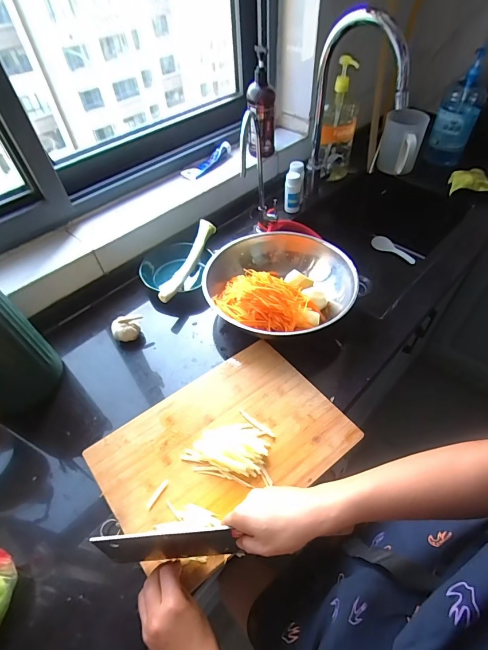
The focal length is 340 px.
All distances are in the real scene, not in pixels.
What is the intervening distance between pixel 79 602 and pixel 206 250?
71.2cm

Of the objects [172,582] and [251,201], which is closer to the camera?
[172,582]

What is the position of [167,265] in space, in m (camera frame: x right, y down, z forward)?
(-0.179, -0.126, 0.877)

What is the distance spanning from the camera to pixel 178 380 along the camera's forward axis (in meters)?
0.640

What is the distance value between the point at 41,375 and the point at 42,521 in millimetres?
374

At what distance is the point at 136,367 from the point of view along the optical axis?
2.184 ft

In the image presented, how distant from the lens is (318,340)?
2.226ft

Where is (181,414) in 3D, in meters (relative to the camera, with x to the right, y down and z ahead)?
(-0.104, 0.159, 0.564)

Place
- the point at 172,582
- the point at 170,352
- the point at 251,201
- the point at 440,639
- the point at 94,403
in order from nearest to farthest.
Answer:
the point at 440,639, the point at 172,582, the point at 94,403, the point at 170,352, the point at 251,201

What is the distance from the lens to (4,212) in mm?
762

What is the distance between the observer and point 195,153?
1068mm

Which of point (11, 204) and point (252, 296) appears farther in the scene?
point (11, 204)

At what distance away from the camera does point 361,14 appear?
2.715ft

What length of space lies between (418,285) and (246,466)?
57.5 cm

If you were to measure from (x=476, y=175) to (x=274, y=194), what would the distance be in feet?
2.001

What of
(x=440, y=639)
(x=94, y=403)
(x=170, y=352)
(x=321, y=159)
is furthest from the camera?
(x=321, y=159)

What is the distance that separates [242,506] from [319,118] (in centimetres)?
108.0

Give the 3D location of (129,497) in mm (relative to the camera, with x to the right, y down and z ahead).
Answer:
(-167, 259, 471)

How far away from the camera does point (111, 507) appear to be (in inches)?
18.11

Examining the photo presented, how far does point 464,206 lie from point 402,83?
16.52 inches

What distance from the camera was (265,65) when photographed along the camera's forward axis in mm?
977

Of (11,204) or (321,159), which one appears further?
(321,159)

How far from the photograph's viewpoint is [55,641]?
0.370 m
